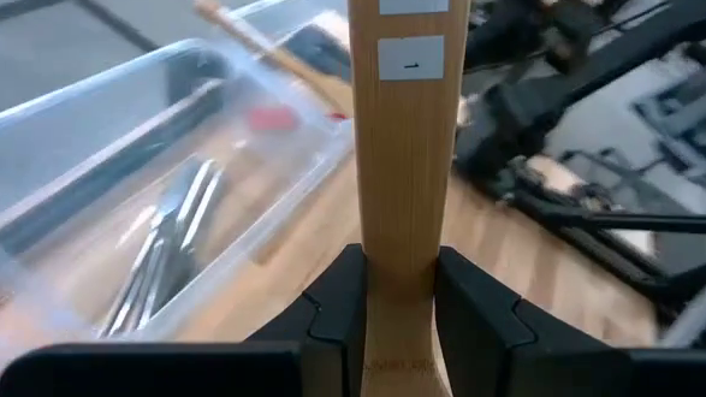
| pixel (409, 314)-to-pixel (137, 296) depth gap (centimeters) | 27 |
| depth separation pixel (452, 256) to pixel (337, 141) (centimeters) | 28 |
| pixel (259, 158) distance from lens (centimeters) | 52 |
| closest between pixel (632, 284) and pixel (33, 61) | pixel (632, 284) |
